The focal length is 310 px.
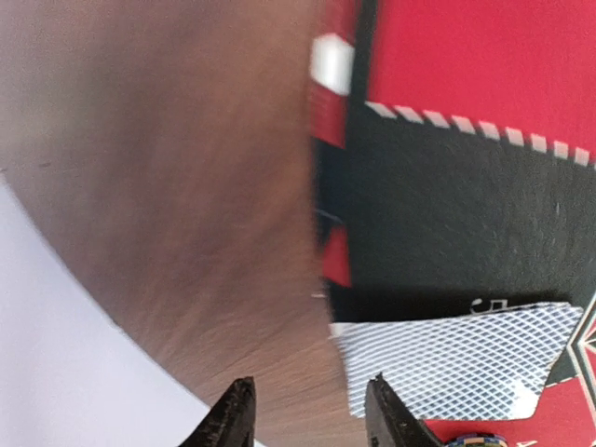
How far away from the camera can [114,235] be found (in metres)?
0.14

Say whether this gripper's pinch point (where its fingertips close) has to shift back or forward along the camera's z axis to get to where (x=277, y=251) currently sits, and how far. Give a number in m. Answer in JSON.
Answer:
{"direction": "forward", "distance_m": 0.019}

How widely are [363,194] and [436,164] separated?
0.02 meters

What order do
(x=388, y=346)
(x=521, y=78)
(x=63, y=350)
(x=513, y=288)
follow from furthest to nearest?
(x=63, y=350) → (x=388, y=346) → (x=513, y=288) → (x=521, y=78)

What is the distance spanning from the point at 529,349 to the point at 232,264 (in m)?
0.12

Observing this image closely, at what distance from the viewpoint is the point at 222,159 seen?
0.10 meters

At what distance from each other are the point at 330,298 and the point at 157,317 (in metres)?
0.11

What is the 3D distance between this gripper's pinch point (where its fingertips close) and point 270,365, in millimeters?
58

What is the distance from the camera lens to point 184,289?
0.462 feet

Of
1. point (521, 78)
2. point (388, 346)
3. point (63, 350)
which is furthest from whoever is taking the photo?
point (63, 350)

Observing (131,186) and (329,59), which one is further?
(131,186)

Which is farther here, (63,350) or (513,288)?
(63,350)

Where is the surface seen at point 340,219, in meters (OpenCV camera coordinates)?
(0.010, -0.004, 0.097)

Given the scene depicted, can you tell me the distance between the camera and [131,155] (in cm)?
11.5

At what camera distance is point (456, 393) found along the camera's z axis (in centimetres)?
10.8

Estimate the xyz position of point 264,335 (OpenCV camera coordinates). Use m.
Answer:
(-0.019, 0.047, 0.136)

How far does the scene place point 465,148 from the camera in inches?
2.97

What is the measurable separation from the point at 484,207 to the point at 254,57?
0.266 feet

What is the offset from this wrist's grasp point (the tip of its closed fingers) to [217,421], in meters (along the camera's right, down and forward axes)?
(-0.023, -0.005, -0.027)

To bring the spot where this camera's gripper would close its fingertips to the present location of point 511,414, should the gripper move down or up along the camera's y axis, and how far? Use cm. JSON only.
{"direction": "down", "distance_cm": 3.0}

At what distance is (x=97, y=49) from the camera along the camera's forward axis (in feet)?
0.32

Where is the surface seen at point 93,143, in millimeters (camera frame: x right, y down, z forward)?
(-101, -42, 121)

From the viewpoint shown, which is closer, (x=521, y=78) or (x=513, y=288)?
(x=521, y=78)

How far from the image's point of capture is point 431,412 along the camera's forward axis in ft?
0.38

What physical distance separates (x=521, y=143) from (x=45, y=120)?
8.60 inches

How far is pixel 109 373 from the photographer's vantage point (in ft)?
0.60

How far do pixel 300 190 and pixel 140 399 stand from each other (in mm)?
205
